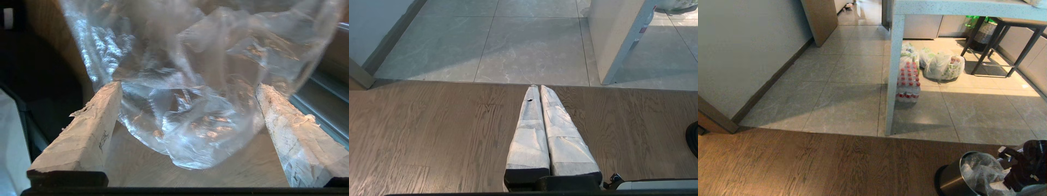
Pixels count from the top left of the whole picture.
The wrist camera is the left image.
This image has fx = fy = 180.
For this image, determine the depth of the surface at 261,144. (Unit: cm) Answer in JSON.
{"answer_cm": 54.4}
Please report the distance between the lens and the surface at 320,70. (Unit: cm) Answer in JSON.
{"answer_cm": 32.6}
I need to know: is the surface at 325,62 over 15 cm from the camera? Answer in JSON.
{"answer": true}
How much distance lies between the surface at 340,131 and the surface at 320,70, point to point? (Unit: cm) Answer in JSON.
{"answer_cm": 12.3}
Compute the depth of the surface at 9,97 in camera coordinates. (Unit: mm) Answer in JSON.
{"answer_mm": 293}
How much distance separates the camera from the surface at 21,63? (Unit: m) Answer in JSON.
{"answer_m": 0.322}
